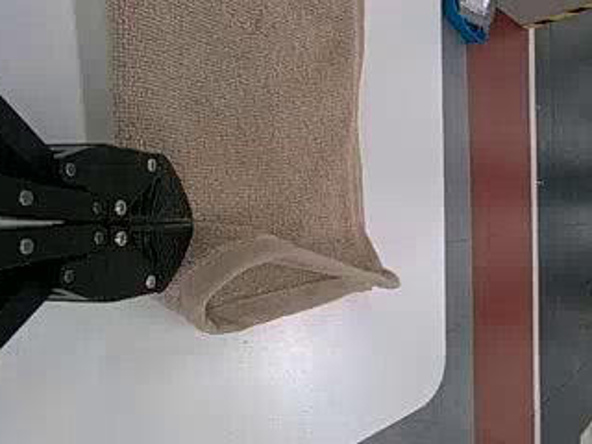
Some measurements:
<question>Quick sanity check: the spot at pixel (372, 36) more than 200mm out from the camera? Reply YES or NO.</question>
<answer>YES.</answer>
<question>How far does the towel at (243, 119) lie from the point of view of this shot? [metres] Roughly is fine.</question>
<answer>It's roughly 0.24m from the lens.</answer>
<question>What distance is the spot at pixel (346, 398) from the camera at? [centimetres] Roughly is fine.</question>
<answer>Somewhere near 29cm.</answer>
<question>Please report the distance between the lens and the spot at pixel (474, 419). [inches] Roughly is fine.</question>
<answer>About 80in.</answer>
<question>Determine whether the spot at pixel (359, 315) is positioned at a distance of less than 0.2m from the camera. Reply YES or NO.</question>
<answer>NO.</answer>
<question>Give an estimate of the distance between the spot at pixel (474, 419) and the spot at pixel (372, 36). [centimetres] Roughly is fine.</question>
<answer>About 227cm apart.</answer>
